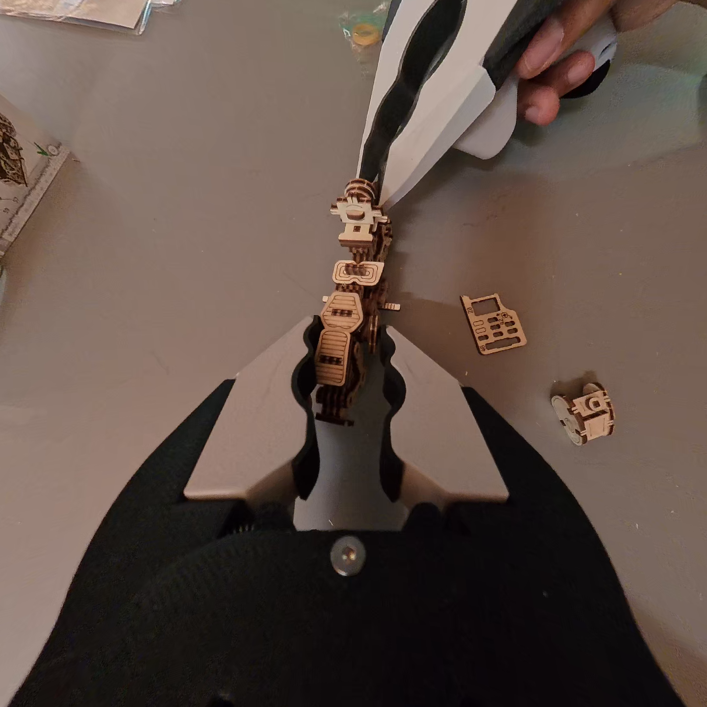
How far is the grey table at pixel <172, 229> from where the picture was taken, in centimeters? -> 18.9 centimeters
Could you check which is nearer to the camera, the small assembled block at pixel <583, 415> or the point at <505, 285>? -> the small assembled block at pixel <583, 415>
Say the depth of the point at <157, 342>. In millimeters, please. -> 172 millimeters
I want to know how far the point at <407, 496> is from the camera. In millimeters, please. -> 72 millimeters
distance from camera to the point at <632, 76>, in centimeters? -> 21.9 centimeters
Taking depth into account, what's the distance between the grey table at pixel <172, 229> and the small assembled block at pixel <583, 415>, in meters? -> 0.259 meters
